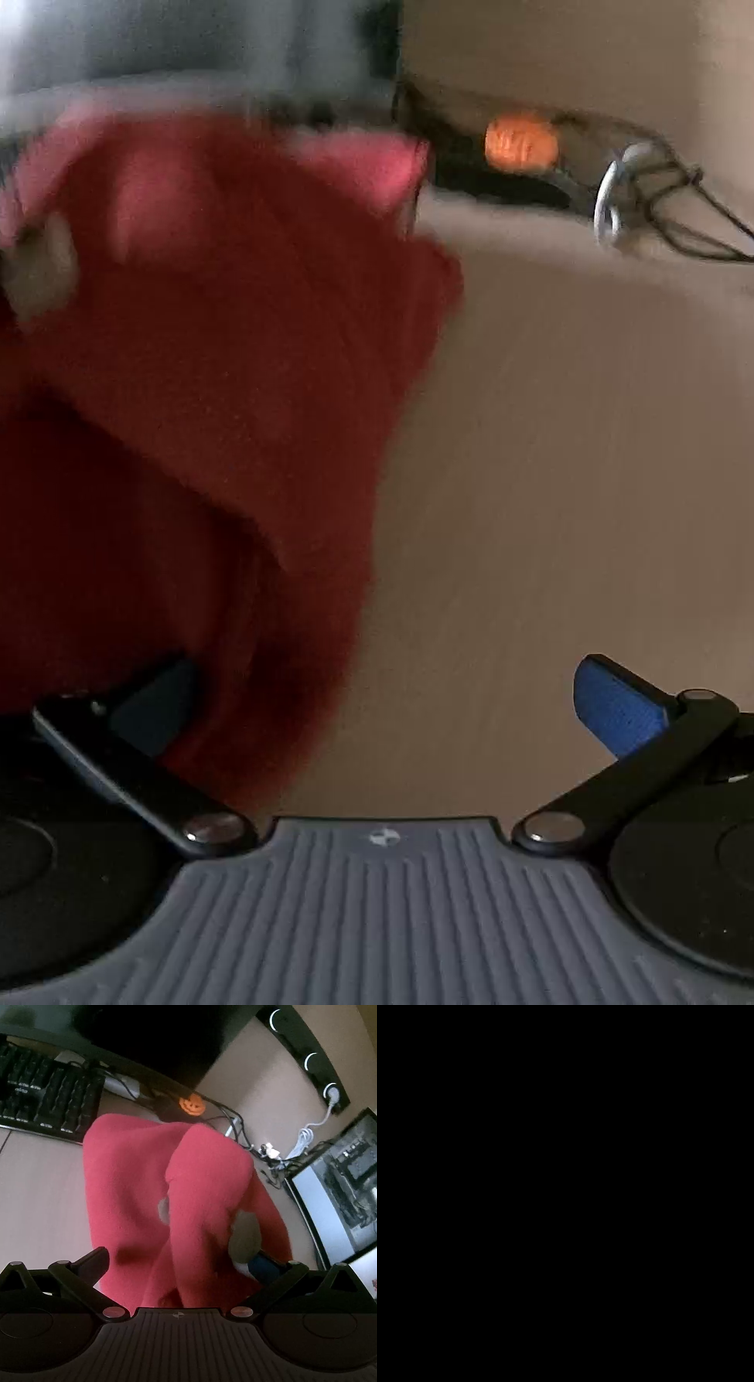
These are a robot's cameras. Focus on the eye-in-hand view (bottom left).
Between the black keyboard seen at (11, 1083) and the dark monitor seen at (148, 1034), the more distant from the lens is the dark monitor.
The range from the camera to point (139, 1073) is 11.0 inches.
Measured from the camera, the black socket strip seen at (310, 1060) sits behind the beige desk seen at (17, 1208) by 9.1 inches.
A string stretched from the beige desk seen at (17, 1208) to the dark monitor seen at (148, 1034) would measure 10.3 inches.
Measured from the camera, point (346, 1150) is 21.4 inches away.
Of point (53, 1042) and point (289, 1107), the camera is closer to point (53, 1042).
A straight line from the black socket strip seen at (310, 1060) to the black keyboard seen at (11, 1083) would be 22.7 inches long.
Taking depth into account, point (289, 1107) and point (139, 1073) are 17.6 inches apart.
